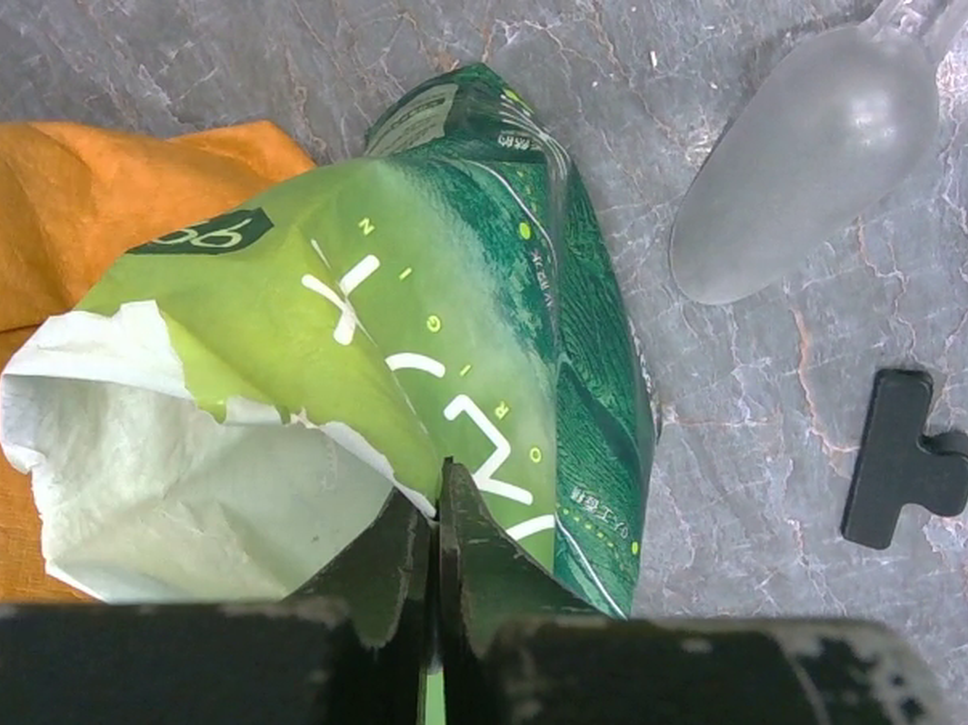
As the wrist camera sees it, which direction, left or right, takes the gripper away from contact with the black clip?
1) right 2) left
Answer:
2) left
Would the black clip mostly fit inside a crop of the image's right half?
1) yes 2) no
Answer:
1) yes
